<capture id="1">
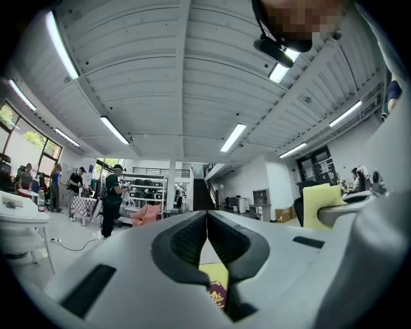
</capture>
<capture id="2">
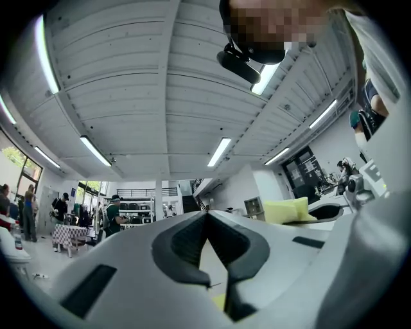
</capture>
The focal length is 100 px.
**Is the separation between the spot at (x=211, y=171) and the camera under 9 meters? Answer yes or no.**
Yes

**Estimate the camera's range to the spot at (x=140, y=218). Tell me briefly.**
Approximately 2.41 meters.

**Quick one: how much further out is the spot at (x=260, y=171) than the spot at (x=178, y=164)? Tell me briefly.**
Roughly 0.69 meters.

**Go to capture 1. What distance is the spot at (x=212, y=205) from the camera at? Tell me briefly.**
About 5.86 meters.

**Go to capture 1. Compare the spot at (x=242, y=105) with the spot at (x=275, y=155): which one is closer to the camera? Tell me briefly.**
Should be the spot at (x=242, y=105).

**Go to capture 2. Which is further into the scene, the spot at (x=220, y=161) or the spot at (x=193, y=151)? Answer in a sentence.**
The spot at (x=220, y=161) sits farther back.

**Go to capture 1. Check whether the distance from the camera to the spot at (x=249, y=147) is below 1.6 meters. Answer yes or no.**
No

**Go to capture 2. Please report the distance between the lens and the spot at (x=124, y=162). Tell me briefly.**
2.56 meters, roughly.

